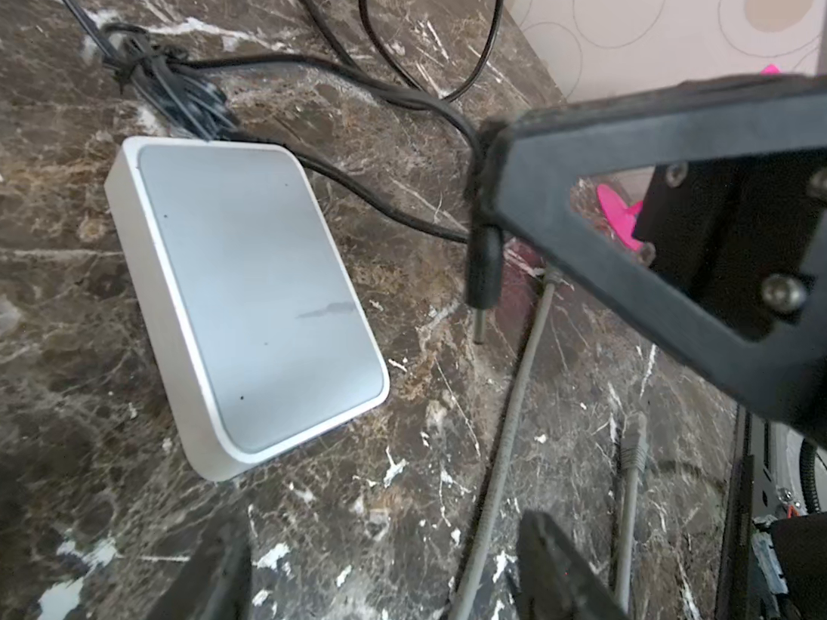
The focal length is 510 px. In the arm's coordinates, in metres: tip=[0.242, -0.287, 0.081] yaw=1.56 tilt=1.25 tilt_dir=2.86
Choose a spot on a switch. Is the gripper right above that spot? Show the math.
Switch: at (251, 304)
Where the gripper would land: (209, 598)
Error right in the image ≈ -0.012 m, ignoring height (the point only appears right of the landing spot because of the viewpoint)
Error up in the image ≈ 0.072 m
Image right, in the arm's axes = (cos(yaw), sin(yaw)) = (cos(1.56), sin(1.56)) = (0.011, 1.000)
Image up, in the arm's axes = (-sin(yaw), cos(yaw)) = (-1.000, 0.011)
Move = error right × image right + error up × image up = -0.012 × (0.011, 1.000) + 0.072 × (-1.000, 0.011) = (-0.072, -0.011) m
Target = tip + move = (0.242, -0.287) + (-0.072, -0.011) = (0.170, -0.298) m
Distance to move = √((-0.072)² + (-0.011)²) = 0.073 m
Lined up (within 0.02 m)? 0.073 ≥ 0.02, so no
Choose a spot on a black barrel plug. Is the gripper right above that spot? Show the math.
Black barrel plug: at (486, 264)
Where the gripper would land: (209, 598)
Error right in the image ≈ 0.002 m
Error up in the image ≈ 0.043 m
Image right, in the arm's axes = (cos(yaw), sin(yaw)) = (cos(1.56), sin(1.56)) = (0.011, 1.000)
Image up, in the arm's axes = (-sin(yaw), cos(yaw)) = (-1.000, 0.011)
Move = error right × image right + error up × image up = 0.002 × (0.011, 1.000) + 0.043 × (-1.000, 0.011) = (-0.043, 0.002) m
Target = tip + move = (0.242, -0.287) + (-0.043, 0.002) = (0.199, -0.285) m
Distance to move = √((-0.043)² + 0.002²) = 0.043 m
Lined up (within 0.02 m)? 0.043 ≥ 0.02, so no
